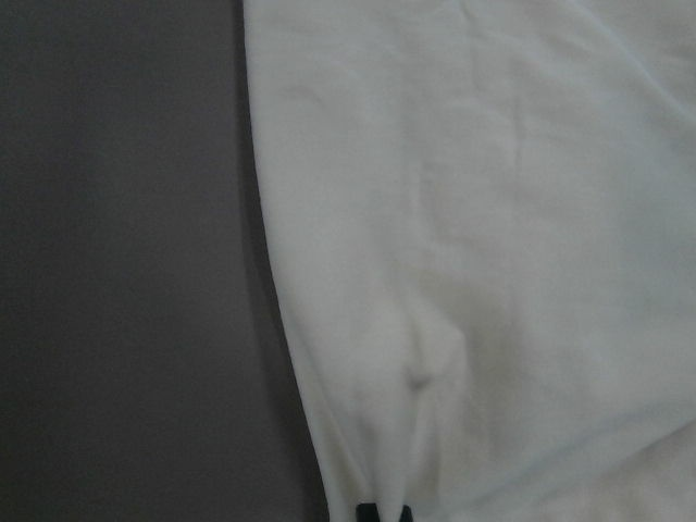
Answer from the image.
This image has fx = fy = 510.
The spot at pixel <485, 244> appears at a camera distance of 20.0 centimetres.
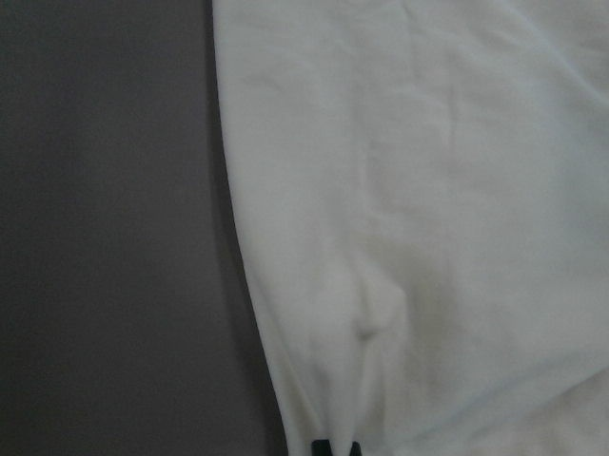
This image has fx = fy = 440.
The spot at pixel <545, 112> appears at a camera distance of 21.7 centimetres.
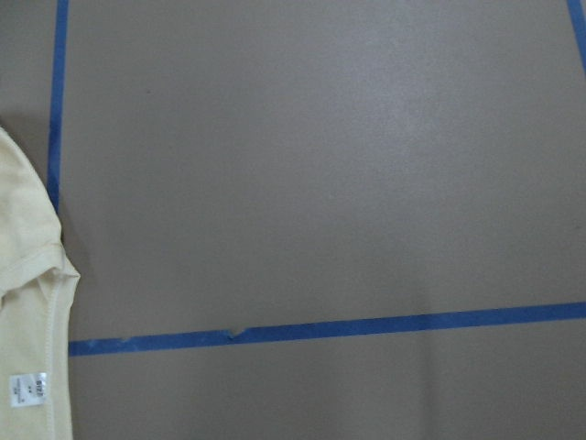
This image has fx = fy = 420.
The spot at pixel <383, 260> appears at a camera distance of 28.4 centimetres.
